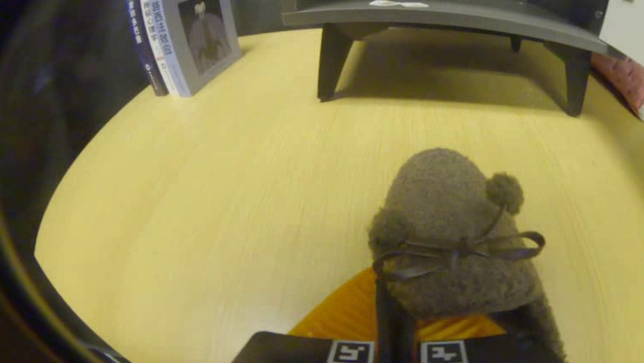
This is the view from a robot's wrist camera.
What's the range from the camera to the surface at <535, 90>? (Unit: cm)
28.2 cm
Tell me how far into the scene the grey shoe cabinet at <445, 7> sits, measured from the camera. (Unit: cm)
20.0 cm
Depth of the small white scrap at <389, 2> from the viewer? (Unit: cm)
21.8 cm
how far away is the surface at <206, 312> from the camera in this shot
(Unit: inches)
7.5 in
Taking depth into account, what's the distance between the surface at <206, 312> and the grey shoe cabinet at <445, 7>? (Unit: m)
0.384 m
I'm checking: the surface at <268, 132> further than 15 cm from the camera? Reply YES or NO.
YES
